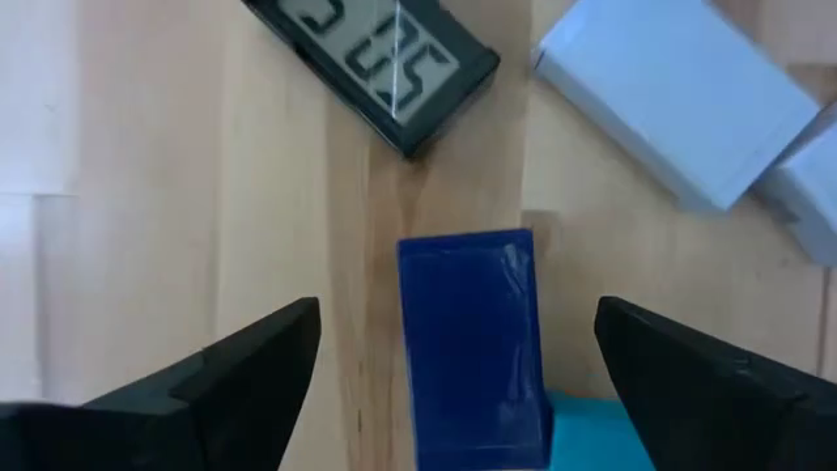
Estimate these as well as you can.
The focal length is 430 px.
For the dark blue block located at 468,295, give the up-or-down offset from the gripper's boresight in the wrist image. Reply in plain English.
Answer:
To bring the jaws onto the dark blue block located at 468,295 vertically in the wrist view, the gripper should travel 9 mm up.
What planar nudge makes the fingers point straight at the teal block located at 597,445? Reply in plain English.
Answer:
To face the teal block located at 597,445 head-on, the hand should translate 34 mm right and 30 mm down.
